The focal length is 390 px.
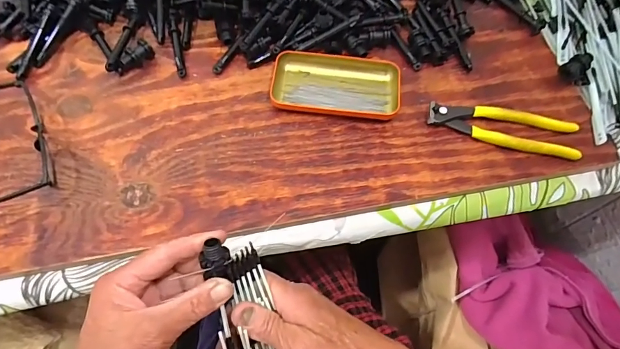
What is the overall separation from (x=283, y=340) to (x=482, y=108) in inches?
12.98

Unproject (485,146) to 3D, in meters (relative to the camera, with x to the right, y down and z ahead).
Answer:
(0.196, -0.031, 0.435)

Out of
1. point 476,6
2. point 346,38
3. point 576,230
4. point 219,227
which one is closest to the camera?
point 219,227

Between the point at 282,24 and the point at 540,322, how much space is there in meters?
0.600

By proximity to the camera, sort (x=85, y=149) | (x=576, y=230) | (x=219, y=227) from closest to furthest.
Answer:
(x=219, y=227) → (x=85, y=149) → (x=576, y=230)

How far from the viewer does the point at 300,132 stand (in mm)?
434

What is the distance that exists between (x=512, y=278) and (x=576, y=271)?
0.170 metres

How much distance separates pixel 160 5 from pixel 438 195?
40.2cm

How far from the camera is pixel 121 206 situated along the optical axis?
0.389 meters

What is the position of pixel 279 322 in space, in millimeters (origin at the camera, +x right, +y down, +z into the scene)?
(-23, 114, 301)

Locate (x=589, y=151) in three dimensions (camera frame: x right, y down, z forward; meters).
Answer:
(0.316, -0.026, 0.442)

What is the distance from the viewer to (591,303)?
711 mm

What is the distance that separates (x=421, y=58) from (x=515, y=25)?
0.533 ft

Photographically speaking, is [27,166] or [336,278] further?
[336,278]

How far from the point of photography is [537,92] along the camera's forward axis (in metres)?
0.478

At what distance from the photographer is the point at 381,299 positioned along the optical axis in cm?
95.2

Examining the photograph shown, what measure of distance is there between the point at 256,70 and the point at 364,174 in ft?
0.614

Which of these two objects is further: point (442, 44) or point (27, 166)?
point (442, 44)

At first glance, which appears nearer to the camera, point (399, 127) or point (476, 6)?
point (399, 127)

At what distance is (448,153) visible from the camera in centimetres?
43.0

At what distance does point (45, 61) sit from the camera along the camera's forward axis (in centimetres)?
46.8

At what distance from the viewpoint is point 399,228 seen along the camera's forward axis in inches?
16.25

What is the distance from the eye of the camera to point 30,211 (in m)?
0.382
